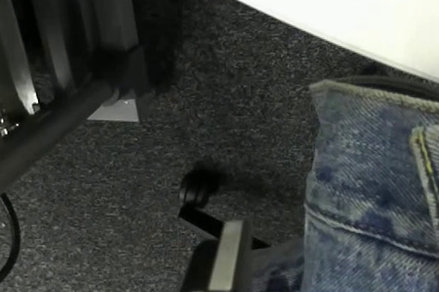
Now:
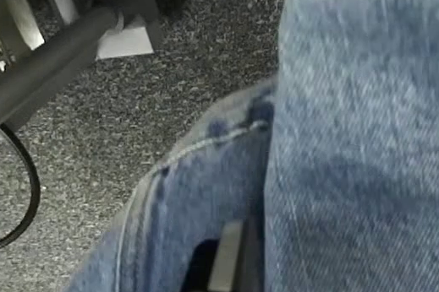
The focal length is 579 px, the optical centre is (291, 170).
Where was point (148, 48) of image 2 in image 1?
[134, 117]
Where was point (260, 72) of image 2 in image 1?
[234, 148]
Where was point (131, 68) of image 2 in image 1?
[112, 128]
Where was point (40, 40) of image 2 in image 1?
[33, 98]
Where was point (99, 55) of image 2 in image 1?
[88, 118]
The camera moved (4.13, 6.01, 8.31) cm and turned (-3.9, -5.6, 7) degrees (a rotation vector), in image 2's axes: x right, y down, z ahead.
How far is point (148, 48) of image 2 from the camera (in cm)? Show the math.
Same point in image 1: (134, 117)
Lens distortion: small
Without the rotation = (134, 117) rotated by (3.9, 5.6, -7) degrees = (185, 95)
Parallax in y = 95 - 48 = 47 px
Pixels from centre = 95 - 170 = -75 px
Depth = (focal length * move down - pixels from centre * move ahead) / parallax = (579 * 6.01 - (-75) * 8.31) / 47 = (3479.79 - (-623.25)) / 47 = 4103.04 / 47 = 87.3 cm
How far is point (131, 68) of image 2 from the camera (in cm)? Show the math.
Same point in image 1: (112, 128)
Lens distortion: small
Without the rotation = (112, 128) rotated by (3.9, 5.6, -7) degrees = (165, 108)
Parallax in y = 108 - 68 = 40 px
Pixels from centre = 108 - 170 = -62 px
Depth = (focal length * move down - pixels from centre * move ahead) / parallax = (579 * 6.01 - (-62) * 8.31) / 40 = (3479.79 - (-515.22)) / 40 = 3995.01 / 40 = 99.9 cm
